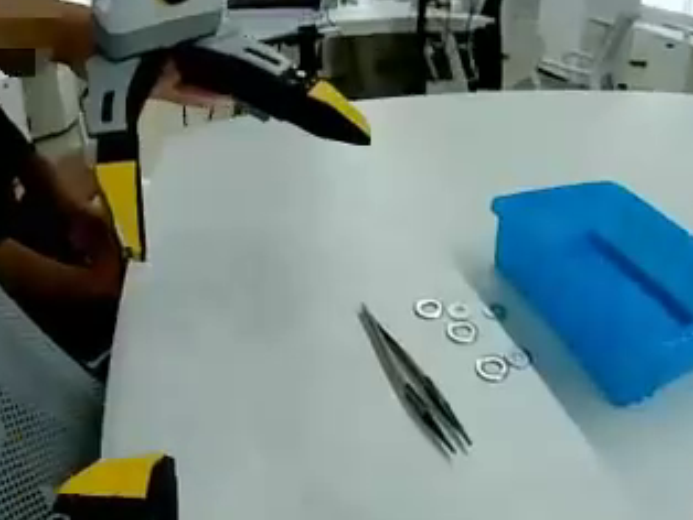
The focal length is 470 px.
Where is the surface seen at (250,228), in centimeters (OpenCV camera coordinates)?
(-8.5, -2.8, 40.5)

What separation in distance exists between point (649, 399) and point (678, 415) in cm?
2.0

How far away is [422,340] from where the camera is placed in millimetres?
279

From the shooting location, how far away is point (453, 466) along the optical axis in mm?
206

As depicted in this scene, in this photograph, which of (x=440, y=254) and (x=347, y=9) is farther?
(x=347, y=9)

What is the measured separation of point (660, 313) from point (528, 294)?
100mm

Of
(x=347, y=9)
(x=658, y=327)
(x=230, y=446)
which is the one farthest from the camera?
(x=347, y=9)

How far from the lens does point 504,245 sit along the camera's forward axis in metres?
0.31

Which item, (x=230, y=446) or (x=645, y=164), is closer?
(x=230, y=446)

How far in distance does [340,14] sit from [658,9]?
159.84 inches

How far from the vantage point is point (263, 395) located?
0.25m

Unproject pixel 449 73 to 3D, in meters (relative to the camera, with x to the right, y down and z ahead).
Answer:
(0.503, -0.974, 2.238)

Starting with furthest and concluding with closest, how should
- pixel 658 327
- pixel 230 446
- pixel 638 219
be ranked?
pixel 638 219
pixel 658 327
pixel 230 446

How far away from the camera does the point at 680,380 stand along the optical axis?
0.22 meters

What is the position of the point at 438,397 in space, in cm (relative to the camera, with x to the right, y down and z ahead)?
(4.7, 7.4, 23.9)

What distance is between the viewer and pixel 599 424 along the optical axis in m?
0.21

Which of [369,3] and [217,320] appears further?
[369,3]

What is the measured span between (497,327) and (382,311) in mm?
76

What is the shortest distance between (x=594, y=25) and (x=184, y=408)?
13.638ft

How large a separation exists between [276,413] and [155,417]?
0.241ft

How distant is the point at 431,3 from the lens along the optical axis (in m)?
1.98

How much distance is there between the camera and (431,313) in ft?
0.98

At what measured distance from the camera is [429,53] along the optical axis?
2175 millimetres
